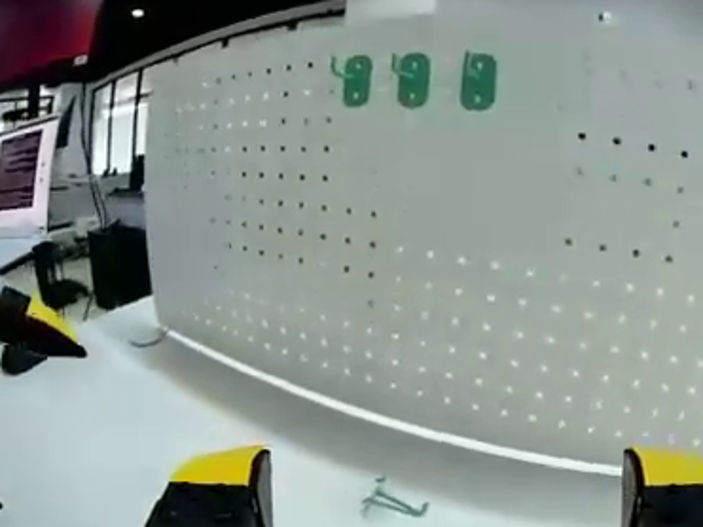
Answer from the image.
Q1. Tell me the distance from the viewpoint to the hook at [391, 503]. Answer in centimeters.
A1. 27.4 centimetres

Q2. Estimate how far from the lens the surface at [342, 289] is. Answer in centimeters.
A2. 36.3 centimetres

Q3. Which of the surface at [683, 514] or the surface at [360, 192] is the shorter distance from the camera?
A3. the surface at [683, 514]

